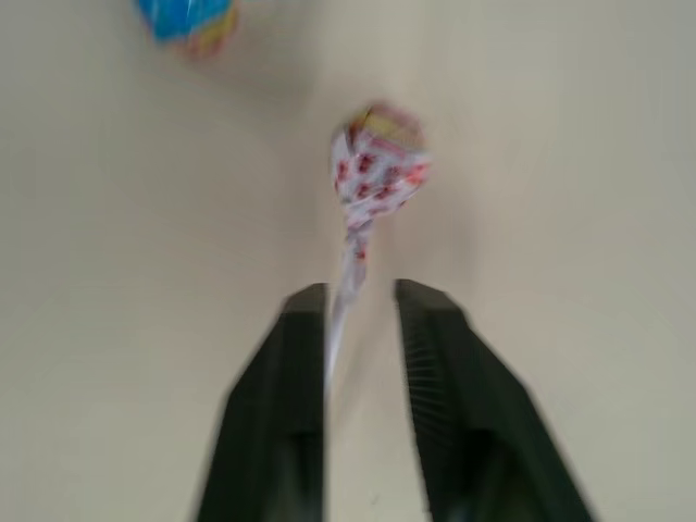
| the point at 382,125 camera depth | 91 mm |
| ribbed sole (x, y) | No ribbed sole in this image |
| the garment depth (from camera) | Not found |
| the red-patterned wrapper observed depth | 91 mm |
